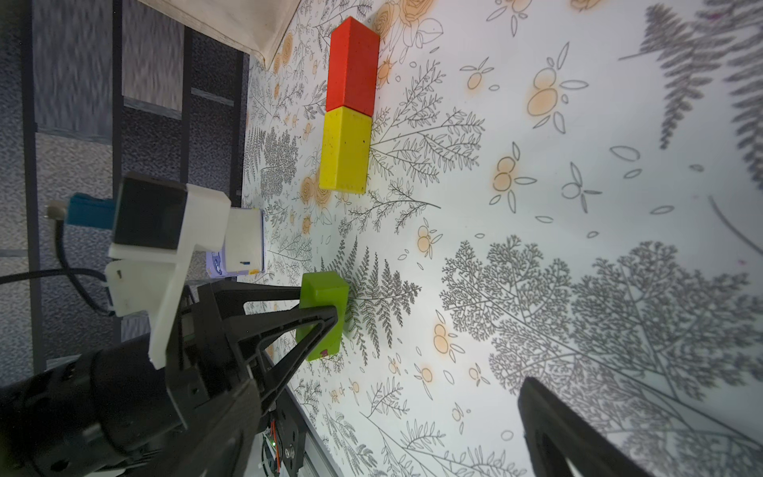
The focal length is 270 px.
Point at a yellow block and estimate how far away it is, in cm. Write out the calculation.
Location: (345, 125)
Opposite edges: (322, 147), (369, 151)
Size in pixels = sqrt((369 - 322)^2 + (151 - 147)^2) = 47 px
True size: about 3.9 cm
Depth = focal length * true size / size in pixels = 270 * 3.9 / 47 = 22.4 cm
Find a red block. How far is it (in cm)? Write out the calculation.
Location: (353, 55)
Opposite edges: (329, 63), (376, 67)
Size in pixels = sqrt((376 - 329)^2 + (67 - 63)^2) = 47 px
True size: about 3.8 cm
Depth = focal length * true size / size in pixels = 270 * 3.8 / 47 = 21.8 cm
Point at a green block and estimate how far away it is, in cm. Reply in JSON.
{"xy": [324, 287], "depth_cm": 20.7}
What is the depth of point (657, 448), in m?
0.10
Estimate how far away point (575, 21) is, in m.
0.12
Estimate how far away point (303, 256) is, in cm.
32.2
